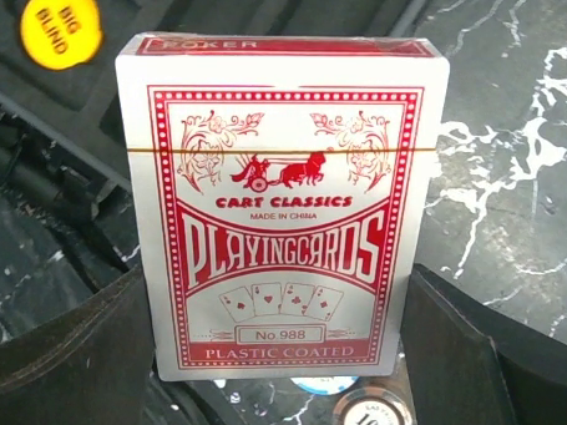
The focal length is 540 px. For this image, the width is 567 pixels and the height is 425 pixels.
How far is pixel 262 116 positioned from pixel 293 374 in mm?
76

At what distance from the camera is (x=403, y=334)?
0.138 m

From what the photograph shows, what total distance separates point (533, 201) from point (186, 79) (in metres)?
0.262

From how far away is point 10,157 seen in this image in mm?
324

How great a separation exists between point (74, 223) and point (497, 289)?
260mm

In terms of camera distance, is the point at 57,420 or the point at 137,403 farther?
the point at 137,403

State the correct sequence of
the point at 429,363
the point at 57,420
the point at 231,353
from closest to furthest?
the point at 57,420 → the point at 429,363 → the point at 231,353

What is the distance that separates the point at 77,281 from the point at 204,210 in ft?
0.860

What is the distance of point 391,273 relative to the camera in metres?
0.132

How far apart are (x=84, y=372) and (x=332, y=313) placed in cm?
6.7

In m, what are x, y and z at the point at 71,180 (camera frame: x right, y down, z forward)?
(-0.119, -0.018, 0.304)

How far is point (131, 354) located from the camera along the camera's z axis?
0.370ft

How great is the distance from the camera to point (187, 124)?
109 mm

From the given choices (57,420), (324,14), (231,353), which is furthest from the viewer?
(324,14)

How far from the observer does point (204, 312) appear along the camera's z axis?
0.136 meters

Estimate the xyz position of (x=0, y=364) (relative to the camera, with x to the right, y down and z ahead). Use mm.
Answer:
(-41, 22, 79)

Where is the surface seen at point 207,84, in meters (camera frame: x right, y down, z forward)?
(-0.015, -0.025, 0.105)

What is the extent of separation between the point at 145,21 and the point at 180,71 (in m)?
0.195

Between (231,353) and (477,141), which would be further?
(477,141)

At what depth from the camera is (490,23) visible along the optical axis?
307mm

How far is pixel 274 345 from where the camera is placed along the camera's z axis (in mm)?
143

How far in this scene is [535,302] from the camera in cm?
31.2

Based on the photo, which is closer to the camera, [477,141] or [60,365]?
[60,365]
